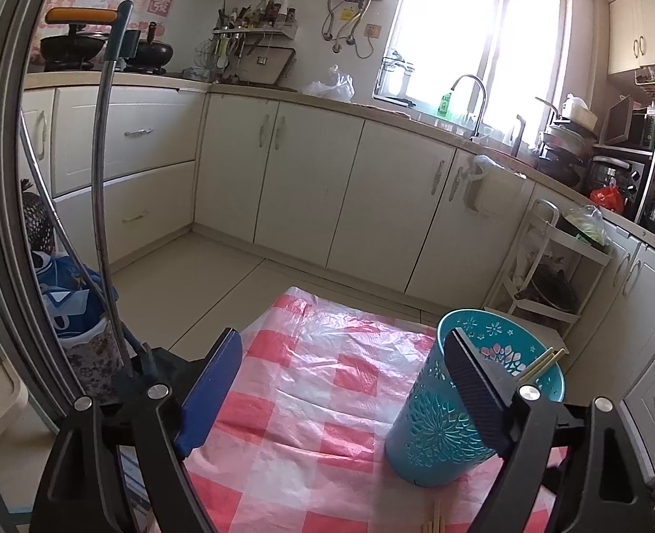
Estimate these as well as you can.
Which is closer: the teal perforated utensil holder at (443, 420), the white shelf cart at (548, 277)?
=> the teal perforated utensil holder
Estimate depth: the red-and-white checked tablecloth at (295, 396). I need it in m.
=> about 0.307 meters
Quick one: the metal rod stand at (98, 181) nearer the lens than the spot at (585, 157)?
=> yep
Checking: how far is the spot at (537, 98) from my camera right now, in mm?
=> about 1120 millimeters
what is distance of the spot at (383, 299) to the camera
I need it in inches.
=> about 52.6 inches
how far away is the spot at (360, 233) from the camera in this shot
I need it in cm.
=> about 122.7 centimeters
